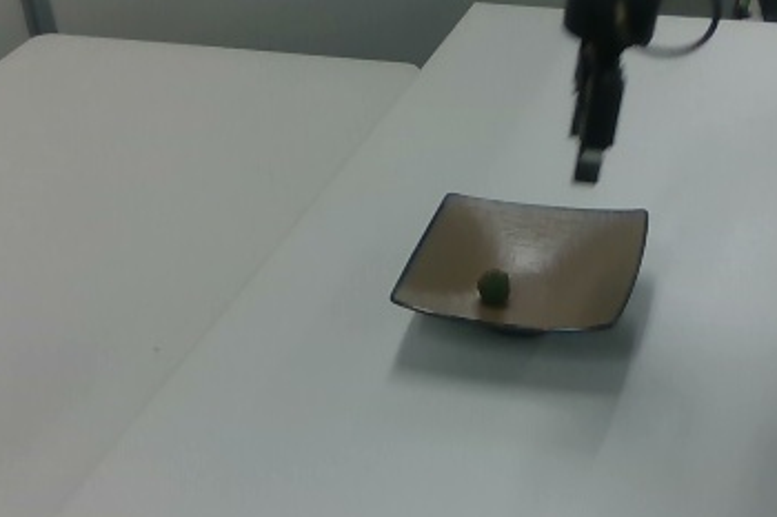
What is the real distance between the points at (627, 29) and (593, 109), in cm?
6.7
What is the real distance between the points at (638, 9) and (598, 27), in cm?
3.3
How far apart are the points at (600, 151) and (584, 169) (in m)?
0.02
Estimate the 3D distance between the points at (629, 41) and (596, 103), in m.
0.06
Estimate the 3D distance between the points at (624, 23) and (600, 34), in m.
0.02
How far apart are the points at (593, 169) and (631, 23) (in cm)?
12.1
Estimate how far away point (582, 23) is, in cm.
107.1
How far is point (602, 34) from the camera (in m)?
1.07
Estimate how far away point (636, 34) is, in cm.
106.8
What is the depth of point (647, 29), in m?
1.07
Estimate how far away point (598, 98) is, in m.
1.06
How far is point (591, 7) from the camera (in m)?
1.06
